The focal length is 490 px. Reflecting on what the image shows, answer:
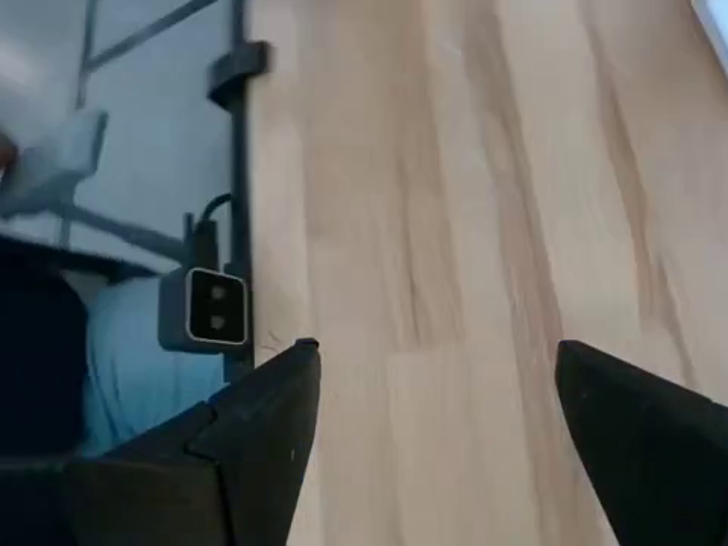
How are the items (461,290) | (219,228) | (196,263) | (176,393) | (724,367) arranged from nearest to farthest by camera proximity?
(724,367)
(461,290)
(196,263)
(219,228)
(176,393)

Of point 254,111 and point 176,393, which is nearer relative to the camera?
point 254,111

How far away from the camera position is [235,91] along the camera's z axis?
0.382 metres

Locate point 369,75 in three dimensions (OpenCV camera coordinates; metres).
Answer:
(0.004, -0.128, 0.318)

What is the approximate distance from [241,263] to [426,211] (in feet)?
0.445

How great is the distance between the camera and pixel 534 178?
248mm

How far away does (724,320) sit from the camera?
0.194m

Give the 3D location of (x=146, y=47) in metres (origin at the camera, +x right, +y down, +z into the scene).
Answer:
(-0.879, -0.913, 2.032)

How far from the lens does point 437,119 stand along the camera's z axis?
0.935 ft

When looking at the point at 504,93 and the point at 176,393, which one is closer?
the point at 504,93

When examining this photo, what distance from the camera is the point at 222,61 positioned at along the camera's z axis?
0.386m

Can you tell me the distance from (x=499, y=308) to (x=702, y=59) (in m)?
0.149

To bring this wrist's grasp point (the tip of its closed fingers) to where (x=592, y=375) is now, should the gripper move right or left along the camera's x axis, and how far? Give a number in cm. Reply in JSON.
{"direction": "right", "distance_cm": 2.5}

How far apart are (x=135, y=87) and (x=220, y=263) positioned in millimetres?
1967

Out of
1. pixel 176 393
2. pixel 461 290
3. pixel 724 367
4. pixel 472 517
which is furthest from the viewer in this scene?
pixel 176 393

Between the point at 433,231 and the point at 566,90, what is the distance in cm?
10.0

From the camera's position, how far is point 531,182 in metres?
0.248

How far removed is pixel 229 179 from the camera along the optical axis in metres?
0.363

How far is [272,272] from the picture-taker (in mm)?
323

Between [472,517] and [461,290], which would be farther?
[461,290]

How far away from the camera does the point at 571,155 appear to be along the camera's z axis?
9.48 inches

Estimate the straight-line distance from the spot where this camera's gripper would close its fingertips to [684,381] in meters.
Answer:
0.149

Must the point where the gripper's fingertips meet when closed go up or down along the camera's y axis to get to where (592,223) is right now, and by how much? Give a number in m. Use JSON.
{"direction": "up", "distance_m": 0.042}

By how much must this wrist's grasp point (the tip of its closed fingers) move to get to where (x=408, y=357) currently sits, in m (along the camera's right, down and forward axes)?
(0.008, 0.026, 0.153)

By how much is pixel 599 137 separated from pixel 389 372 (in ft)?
0.526

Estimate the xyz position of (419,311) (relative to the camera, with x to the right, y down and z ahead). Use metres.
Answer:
(0.030, 0.021, 0.264)

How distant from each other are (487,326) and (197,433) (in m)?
0.197
